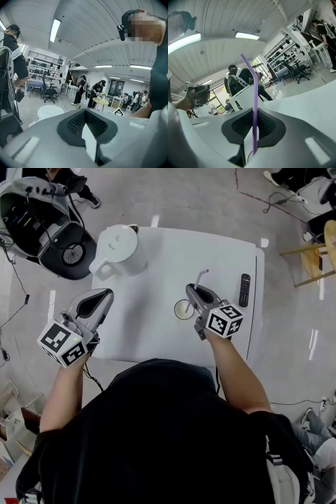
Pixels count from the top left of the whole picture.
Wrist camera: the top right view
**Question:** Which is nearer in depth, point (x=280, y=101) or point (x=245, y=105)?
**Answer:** Point (x=245, y=105)

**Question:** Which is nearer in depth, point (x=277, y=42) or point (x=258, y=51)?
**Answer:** Point (x=258, y=51)

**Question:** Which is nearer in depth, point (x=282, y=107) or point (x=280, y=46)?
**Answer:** Point (x=282, y=107)

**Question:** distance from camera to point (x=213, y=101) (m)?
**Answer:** 3.88 m

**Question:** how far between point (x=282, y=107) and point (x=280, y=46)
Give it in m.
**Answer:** 2.96 m

